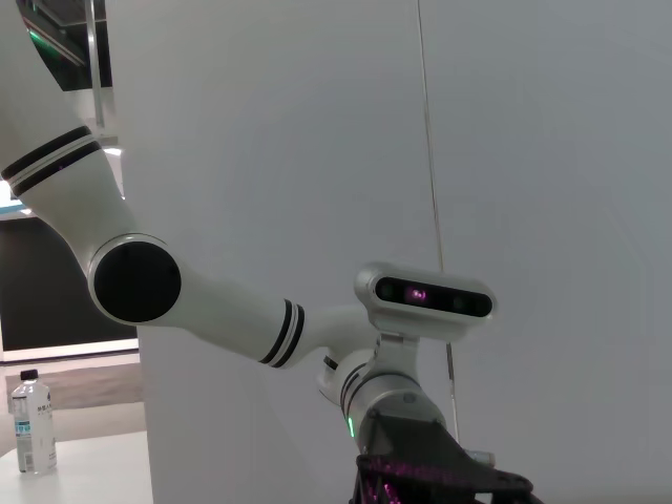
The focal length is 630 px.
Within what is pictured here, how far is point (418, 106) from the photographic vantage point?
0.775 metres

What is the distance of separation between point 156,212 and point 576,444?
58.2 cm

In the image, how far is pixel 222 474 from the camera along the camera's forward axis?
784 mm

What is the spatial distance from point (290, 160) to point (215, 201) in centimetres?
10.5

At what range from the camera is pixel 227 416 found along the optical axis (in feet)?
2.618

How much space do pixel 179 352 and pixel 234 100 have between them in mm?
320

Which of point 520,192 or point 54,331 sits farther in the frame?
point 54,331

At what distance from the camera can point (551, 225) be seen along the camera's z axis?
769 mm

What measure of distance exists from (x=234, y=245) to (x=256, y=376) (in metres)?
0.166

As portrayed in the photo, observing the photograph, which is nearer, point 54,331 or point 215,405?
point 215,405

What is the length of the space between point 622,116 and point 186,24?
53.7 centimetres

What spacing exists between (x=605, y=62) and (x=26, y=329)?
20.462 ft

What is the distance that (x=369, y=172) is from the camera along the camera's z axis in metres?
0.778

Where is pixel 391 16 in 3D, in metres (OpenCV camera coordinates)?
(0.058, -0.288, 0.775)

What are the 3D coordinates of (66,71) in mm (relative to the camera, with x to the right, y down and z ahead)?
(-1906, -1254, 4428)

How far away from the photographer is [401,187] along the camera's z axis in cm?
77.6

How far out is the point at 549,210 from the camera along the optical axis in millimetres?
768

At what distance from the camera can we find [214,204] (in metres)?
0.786

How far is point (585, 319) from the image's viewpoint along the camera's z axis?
0.769 m

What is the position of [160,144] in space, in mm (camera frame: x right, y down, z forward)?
(-227, -135, 791)
